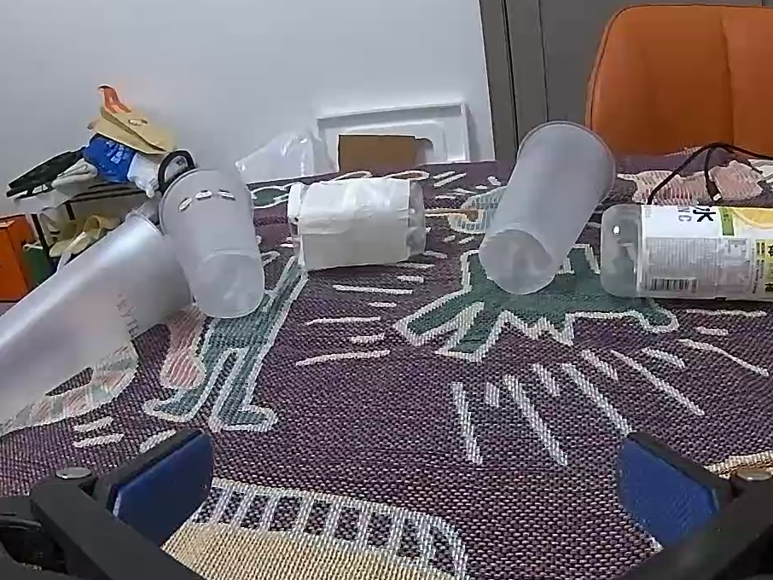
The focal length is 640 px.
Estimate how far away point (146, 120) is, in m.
1.934
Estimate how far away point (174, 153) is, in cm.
190.4
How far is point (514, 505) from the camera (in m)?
0.273
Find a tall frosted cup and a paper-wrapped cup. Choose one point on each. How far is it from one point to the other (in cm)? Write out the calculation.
Tall frosted cup: pixel (72, 307), depth ~ 39.1 cm
Paper-wrapped cup: pixel (357, 223), depth ~ 46.9 cm
Difference in the image plane ~ 20.0 cm
Depth difference = 46.9 - 39.1 = 7.8 cm
Straight-line distance = sqrt(difference in the image plane**2 + depth difference**2) = sqrt(20.0**2 + 7.8**2) = 21.5 cm
